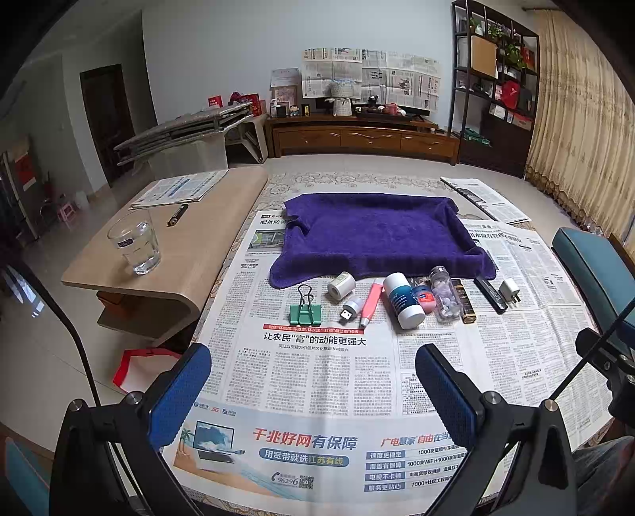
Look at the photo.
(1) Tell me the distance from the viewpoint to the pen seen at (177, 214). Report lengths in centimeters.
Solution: 46.0
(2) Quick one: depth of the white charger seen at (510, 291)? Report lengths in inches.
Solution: 12.2
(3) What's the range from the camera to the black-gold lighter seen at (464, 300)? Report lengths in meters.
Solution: 0.322
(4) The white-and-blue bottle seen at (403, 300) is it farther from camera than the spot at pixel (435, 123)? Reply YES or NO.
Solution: NO
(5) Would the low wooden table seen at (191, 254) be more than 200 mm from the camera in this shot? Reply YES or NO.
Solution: YES
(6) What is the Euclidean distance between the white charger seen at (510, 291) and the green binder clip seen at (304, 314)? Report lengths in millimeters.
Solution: 341
